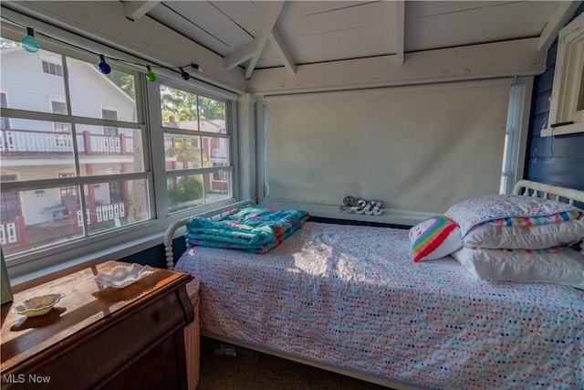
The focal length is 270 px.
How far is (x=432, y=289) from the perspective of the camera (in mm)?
1191

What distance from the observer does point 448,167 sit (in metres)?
2.13

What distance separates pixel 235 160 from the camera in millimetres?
2678

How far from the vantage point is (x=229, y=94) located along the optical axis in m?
2.40

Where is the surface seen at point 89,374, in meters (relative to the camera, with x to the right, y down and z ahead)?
(-0.58, 0.51, 0.77)

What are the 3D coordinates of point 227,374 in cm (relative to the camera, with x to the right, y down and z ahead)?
(-37, 103, 157)

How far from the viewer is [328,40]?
79.6 inches

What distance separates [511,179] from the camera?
2.04m

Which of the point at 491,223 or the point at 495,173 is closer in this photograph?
the point at 491,223

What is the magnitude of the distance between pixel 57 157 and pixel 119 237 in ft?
1.74

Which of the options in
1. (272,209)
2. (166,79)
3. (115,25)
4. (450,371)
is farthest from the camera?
(272,209)

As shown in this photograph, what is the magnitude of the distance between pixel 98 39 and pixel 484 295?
7.01 feet

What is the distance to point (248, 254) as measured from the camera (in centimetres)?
159

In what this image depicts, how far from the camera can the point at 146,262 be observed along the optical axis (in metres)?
1.68

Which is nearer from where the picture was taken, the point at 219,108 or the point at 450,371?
the point at 450,371

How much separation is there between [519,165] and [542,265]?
1.11m

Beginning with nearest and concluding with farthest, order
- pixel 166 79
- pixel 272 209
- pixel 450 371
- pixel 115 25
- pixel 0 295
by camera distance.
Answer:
1. pixel 0 295
2. pixel 450 371
3. pixel 115 25
4. pixel 166 79
5. pixel 272 209

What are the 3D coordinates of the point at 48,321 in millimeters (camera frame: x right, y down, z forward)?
(-726, 379, 813)

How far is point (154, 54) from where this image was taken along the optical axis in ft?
5.29

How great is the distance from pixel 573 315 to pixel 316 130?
1.99 m

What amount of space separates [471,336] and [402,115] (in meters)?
1.65

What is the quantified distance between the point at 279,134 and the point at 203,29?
108 cm
